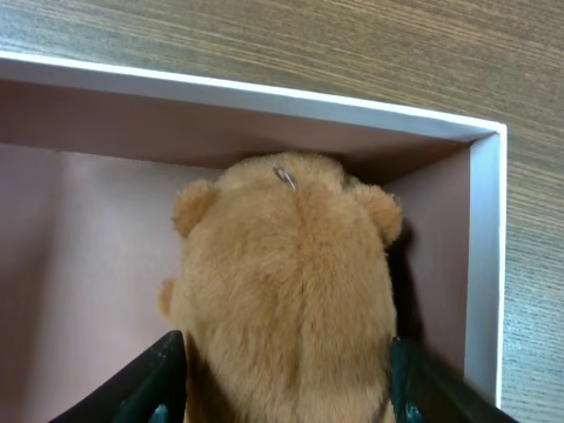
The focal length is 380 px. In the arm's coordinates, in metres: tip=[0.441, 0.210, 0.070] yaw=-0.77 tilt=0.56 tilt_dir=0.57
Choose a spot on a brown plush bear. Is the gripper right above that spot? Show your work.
Brown plush bear: at (288, 293)
Going straight down, the gripper lands at: (294, 350)
Gap right in the image ≈ -0.003 m
Gap up in the image ≈ 0.014 m
Image right, in the arm's axes = (cos(yaw), sin(yaw)) = (cos(-0.77), sin(-0.77)) = (0.718, -0.696)
Image up, in the arm's axes = (-sin(yaw), cos(yaw)) = (0.696, 0.718)
Move = gap right × image right + gap up × image up = -0.003 × (0.718, -0.696) + 0.014 × (0.696, 0.718) = (0.008, 0.012) m
Target = tip + move = (0.441, 0.210) + (0.008, 0.012) = (0.449, 0.222) m
Distance to move = √(0.008² + 0.012²) = 0.014 m
Lined up (within 0.02 m)? 0.014 < 0.02, so yes
